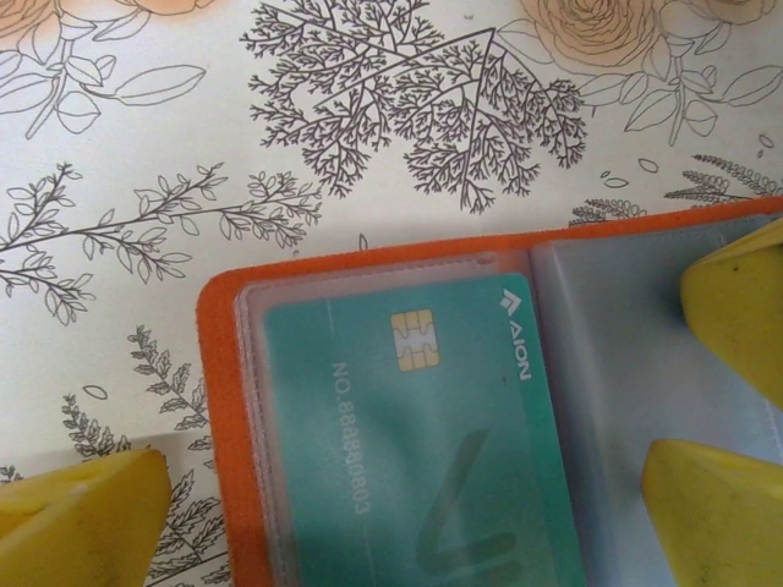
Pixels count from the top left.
> How much should the claw move across and up or down to aim at the card holder seen at column 604, row 280 (mm)?
Go 44 mm to the right and 29 mm up.
> Relative to the gripper, how far over to the left or right is the teal credit card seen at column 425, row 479 (mm)?
Just about 4 mm to the right.
> In this picture, how far from the camera is the teal credit card (mm)?
About 90 mm from the camera.
